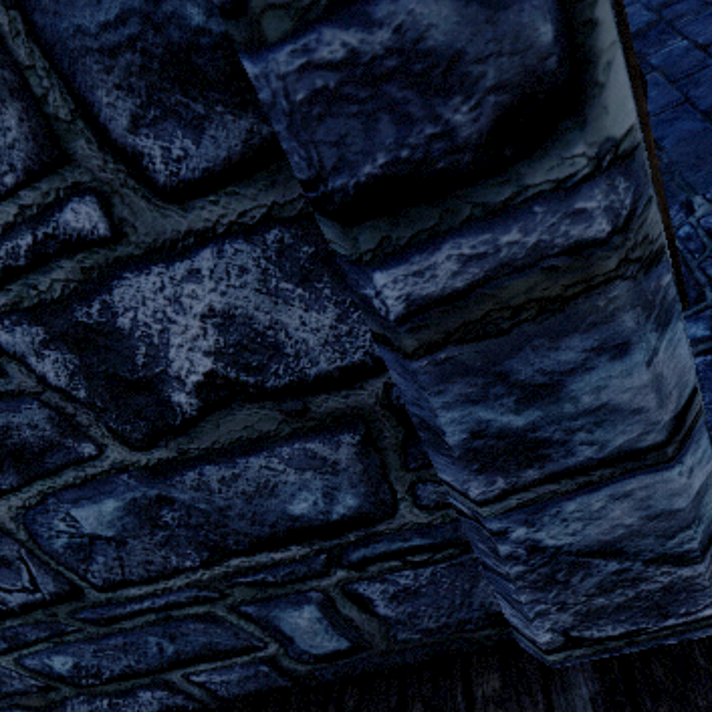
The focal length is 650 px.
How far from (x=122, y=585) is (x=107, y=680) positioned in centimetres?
61

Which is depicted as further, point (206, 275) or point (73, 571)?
point (73, 571)

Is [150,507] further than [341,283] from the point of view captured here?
Yes

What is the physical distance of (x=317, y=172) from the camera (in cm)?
84

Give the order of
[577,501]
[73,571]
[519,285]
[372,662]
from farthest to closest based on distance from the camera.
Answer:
[372,662], [73,571], [577,501], [519,285]

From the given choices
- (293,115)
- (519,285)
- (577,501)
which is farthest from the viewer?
(577,501)

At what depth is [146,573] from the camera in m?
1.75

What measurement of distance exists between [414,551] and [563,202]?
3.54 ft

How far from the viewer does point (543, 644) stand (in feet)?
4.66

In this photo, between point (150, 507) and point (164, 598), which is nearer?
point (150, 507)

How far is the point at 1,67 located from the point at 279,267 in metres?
0.48

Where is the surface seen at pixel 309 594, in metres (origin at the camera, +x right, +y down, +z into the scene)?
(-0.13, 0.68, 1.77)

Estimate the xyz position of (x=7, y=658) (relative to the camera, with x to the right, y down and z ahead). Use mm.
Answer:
(-1137, 1000, 2081)

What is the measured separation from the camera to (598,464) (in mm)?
1067

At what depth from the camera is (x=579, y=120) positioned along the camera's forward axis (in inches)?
30.0

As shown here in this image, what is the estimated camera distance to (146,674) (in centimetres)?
210

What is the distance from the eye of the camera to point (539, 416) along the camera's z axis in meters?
1.01

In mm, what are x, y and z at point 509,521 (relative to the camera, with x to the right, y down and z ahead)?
(291, 315, 1168)

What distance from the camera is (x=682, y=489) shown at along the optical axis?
110cm

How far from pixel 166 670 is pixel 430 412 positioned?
1595 mm

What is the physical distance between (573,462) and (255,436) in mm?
686

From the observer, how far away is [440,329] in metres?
0.93

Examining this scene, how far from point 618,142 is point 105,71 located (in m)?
0.72
